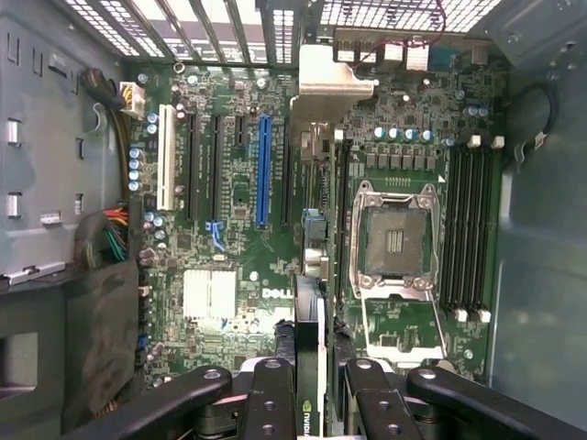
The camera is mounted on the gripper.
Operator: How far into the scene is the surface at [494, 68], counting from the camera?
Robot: Roughly 30.6 cm.
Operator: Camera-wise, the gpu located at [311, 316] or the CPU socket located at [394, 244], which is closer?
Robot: The gpu.
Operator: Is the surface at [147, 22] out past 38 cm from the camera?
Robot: Nope.
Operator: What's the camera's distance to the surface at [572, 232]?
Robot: Roughly 23.2 cm.
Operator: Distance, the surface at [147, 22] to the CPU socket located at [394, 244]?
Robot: Roughly 25.0 cm.
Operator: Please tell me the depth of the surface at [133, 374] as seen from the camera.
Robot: Roughly 29.2 cm.
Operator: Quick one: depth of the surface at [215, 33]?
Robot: Roughly 24.7 cm.
